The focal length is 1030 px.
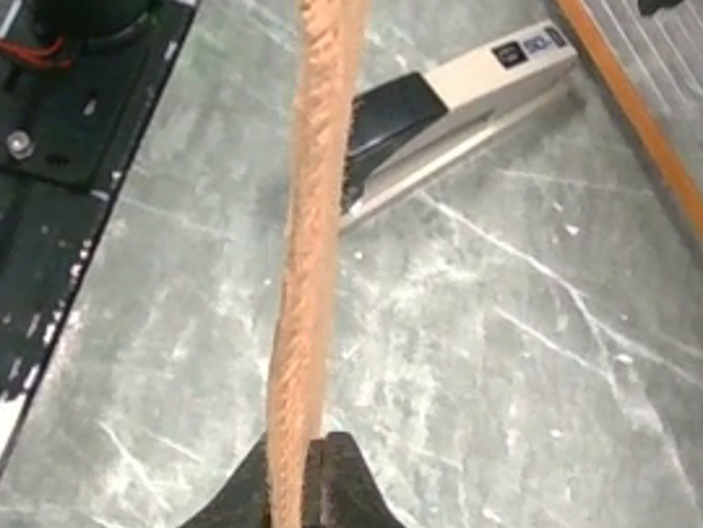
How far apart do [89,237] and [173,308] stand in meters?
0.05

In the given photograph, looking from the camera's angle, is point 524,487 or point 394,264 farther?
point 394,264

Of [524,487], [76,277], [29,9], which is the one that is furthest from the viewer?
[29,9]

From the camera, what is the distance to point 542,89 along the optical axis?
1.655 feet

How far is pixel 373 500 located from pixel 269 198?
15.31 inches

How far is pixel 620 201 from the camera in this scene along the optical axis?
497 mm

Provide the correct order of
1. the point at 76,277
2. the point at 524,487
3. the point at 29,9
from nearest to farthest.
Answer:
the point at 524,487 < the point at 76,277 < the point at 29,9

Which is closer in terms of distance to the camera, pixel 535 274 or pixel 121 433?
pixel 121 433

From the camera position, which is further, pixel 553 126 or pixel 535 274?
pixel 553 126

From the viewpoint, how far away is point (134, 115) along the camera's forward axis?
50.5 centimetres

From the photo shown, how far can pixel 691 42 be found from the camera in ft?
1.75

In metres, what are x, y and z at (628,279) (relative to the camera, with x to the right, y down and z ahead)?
(0.130, 0.008, 0.480)

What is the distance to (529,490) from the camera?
1.440 ft

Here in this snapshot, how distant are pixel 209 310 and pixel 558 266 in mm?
164

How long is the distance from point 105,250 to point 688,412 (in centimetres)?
27.6

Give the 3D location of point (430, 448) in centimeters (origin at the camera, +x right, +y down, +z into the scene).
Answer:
(3.5, 8.1, 44.5)

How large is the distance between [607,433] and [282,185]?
19.1 centimetres

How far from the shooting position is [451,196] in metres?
0.49

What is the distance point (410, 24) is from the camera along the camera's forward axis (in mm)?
535

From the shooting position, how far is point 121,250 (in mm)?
479

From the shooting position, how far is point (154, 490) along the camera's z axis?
434 mm

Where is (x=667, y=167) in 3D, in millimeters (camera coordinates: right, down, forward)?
(147, -44, 478)

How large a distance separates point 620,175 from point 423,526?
19.8 cm
